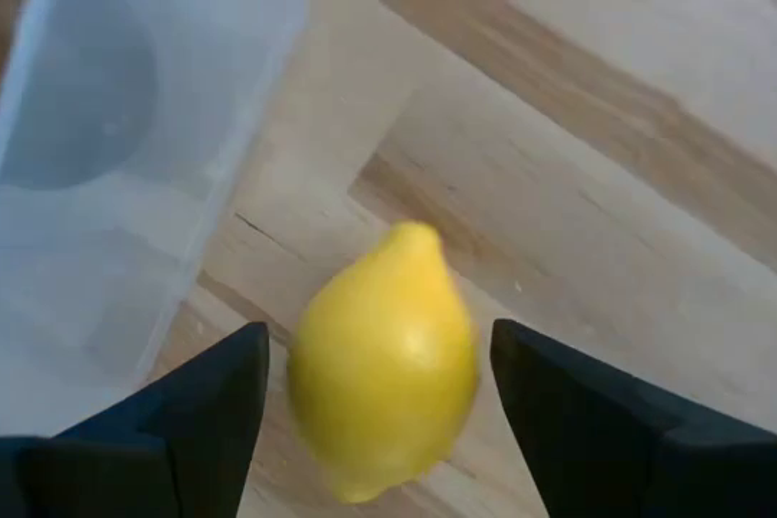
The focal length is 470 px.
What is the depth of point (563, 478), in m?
0.078
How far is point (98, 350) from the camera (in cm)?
14.9
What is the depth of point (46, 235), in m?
0.144
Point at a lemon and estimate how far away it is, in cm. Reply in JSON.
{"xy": [384, 359], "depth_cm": 9.4}
